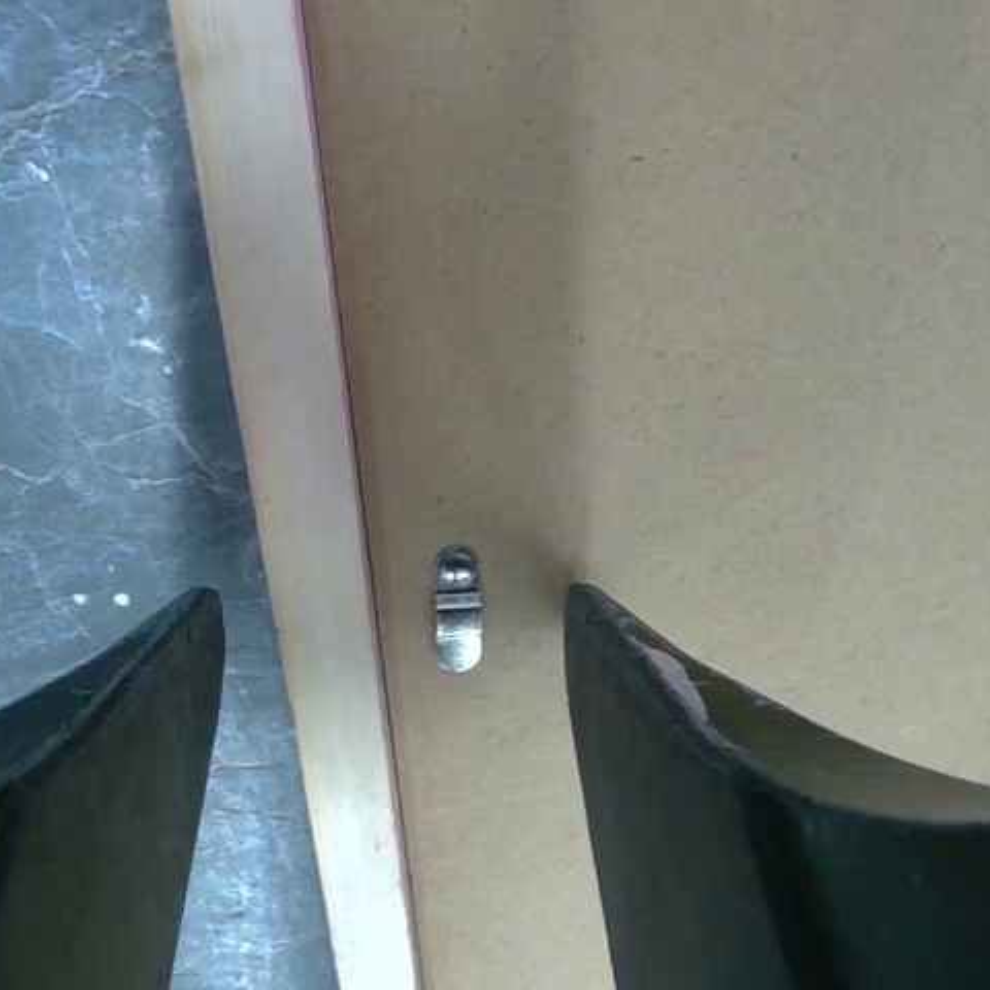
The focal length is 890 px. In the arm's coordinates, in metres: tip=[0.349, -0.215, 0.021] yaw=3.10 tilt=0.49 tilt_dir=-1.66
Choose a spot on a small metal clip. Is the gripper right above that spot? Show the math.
Small metal clip: at (456, 562)
Spot straight below the gripper: (389, 588)
Gap right in the picture ≈ 0.011 m
Gap up in the picture ≈ 0.007 m
Picture right, in the arm's axes = (cos(yaw), sin(yaw)) = (cos(3.10), sin(3.10)) = (-0.999, 0.042)
Picture up, in the arm's axes = (-sin(yaw), cos(yaw)) = (-0.042, -0.999)
Move = gap right × picture right + gap up × picture up = 0.011 × (-0.999, 0.042) + 0.007 × (-0.042, -0.999) = (-0.011, -0.007) m
Goal = tip + move = (0.349, -0.215) + (-0.011, -0.007) = (0.338, -0.222) m
Length of the move = √((-0.011)² + (-0.007)²) = 0.013 m
Lined up (within 0.02 m)? 0.013 < 0.02, so yes
